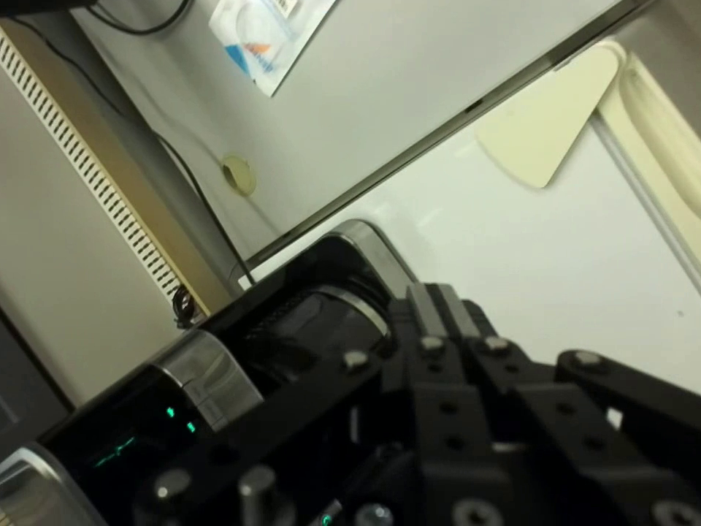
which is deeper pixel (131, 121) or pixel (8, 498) pixel (131, 121)
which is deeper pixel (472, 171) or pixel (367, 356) pixel (472, 171)
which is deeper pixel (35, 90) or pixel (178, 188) pixel (178, 188)
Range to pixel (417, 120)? 0.561 meters
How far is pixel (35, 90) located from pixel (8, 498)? 0.583 meters
